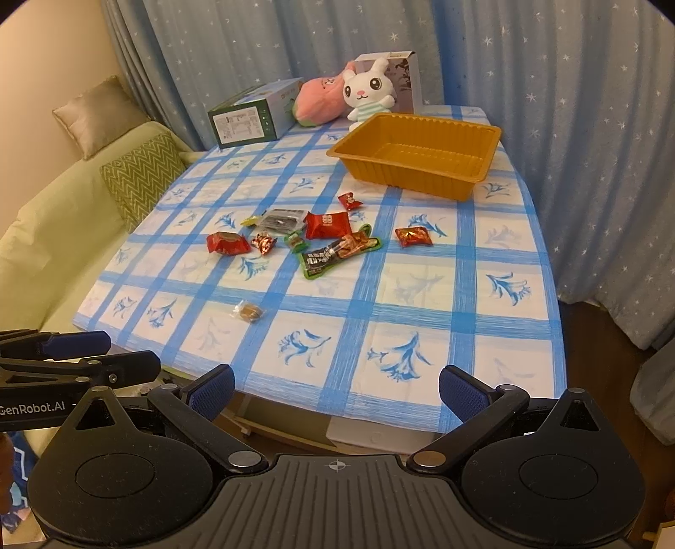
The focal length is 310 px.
1. is the spot at x=298, y=272 closer than 20cm to the camera
Return a boolean.
False
2. At what distance from the camera does the grey box at x=399, y=76 appear (cm)? Reply in plain English.
61.6cm, roughly.
3. Pick the nearer of the spot at x=433, y=134 and the spot at x=561, y=378. Reply in plain English.
The spot at x=561, y=378 is in front.
4. What's the distance from my viewpoint to the spot at x=574, y=262 (cm)? Reply in plain English.
Somewhere near 93.5cm.
5. Say the depth of the spot at x=156, y=137. Report lengths in cm. Reply in plain English.
About 128.0cm from the camera.
